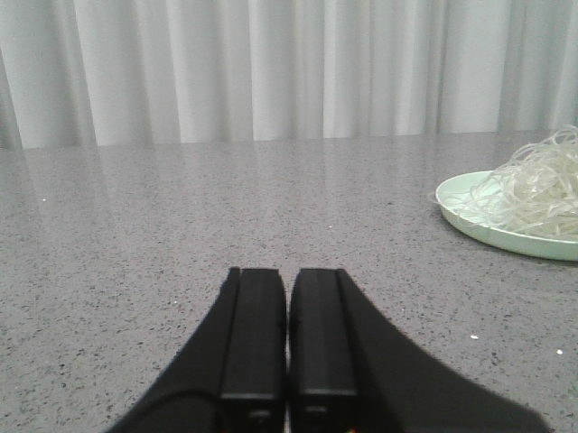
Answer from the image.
**Question:** Are the camera and the vermicelli near (537, 189) separated by more than 50 cm?
**Answer:** no

**Question:** Depth to pixel (517, 286), please.
**Answer:** 30.7 cm

**Question:** How far from the camera would you say pixel (28, 262) is?
**Answer:** 37.5 cm

**Question:** How far from the camera would you say pixel (390, 372) is?
**Answer:** 7.1 cm

